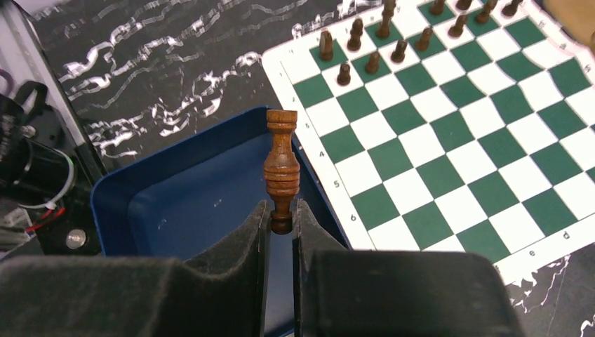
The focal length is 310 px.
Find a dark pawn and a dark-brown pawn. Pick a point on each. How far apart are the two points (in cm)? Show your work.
Dark pawn: pixel (372, 66), depth ≈ 34.2 cm
Dark-brown pawn: pixel (397, 56), depth ≈ 34.7 cm
Gap in the image plane ≈ 3.2 cm
Depth gap = 34.7 - 34.2 = 0.5 cm
Distance = √(gap in the image plane² + depth gap²) = √(3.2² + 0.5²) = 3.2 cm
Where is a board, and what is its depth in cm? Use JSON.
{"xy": [449, 143], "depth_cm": 31.6}
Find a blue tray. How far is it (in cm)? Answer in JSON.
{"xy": [170, 203], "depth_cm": 31.4}
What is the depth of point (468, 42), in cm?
35.6
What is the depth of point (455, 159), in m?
0.311
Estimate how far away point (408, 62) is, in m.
0.352
